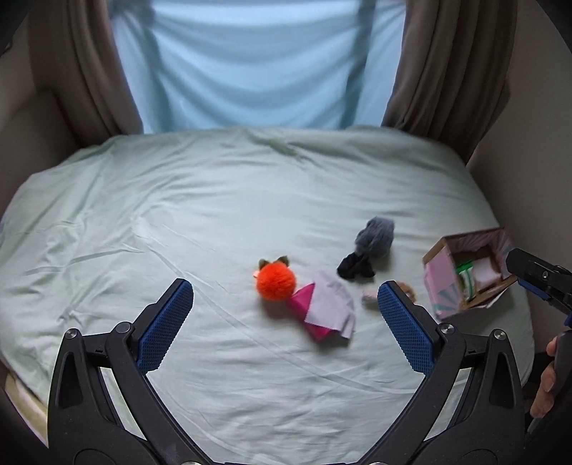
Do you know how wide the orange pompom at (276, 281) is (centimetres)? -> Probably around 7.4 centimetres.
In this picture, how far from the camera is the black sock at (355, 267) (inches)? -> 17.4 inches from the camera.
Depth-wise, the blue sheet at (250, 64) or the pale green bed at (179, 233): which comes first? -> The pale green bed sits closer.
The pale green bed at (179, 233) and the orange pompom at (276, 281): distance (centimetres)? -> Close to 28.4 centimetres.
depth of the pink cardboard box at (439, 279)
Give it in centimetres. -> Somewhere near 39.3 centimetres.
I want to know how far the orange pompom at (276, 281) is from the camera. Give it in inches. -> That's 14.6 inches.
